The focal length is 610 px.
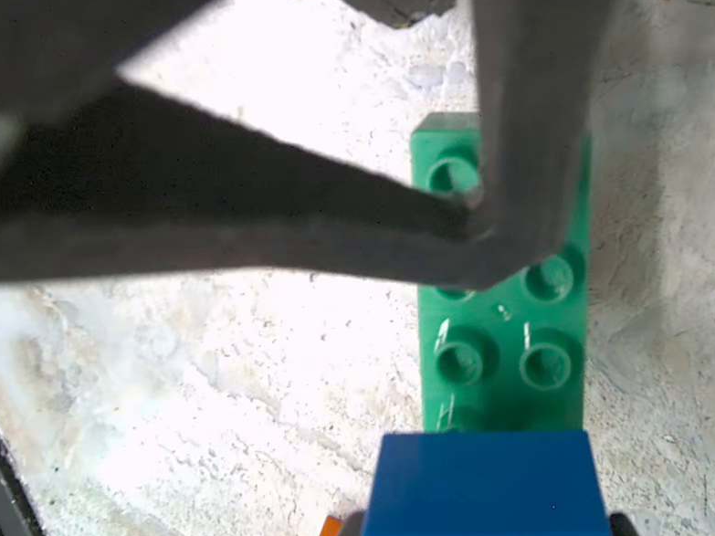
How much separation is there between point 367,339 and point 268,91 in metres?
0.06

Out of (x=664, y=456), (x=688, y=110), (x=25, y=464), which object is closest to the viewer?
(x=688, y=110)

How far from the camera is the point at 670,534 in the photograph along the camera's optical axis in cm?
16.8

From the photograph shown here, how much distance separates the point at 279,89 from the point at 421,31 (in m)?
0.04

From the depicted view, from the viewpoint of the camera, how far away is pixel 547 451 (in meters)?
0.09

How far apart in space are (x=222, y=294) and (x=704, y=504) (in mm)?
141

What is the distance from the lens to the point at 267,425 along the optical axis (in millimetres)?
183

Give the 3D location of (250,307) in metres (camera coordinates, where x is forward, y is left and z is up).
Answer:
(0.171, 0.026, -0.009)

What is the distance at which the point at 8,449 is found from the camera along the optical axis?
20.6cm

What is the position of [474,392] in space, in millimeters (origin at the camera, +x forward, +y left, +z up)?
(114, -22, -21)

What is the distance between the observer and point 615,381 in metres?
0.15

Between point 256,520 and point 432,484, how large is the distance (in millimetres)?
123

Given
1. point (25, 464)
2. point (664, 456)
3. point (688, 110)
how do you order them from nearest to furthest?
point (688, 110) < point (664, 456) < point (25, 464)

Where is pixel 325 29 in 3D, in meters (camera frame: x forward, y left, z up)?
(0.139, 0.006, 0.051)

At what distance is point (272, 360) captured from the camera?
0.17 meters

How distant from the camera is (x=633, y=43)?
0.408ft

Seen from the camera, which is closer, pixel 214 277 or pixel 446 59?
pixel 446 59

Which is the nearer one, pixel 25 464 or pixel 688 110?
pixel 688 110

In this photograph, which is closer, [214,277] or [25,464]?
[214,277]

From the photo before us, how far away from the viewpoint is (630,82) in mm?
128

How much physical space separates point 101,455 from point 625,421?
0.15m

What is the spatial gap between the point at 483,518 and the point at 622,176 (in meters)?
0.09

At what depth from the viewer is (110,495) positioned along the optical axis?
0.20 metres
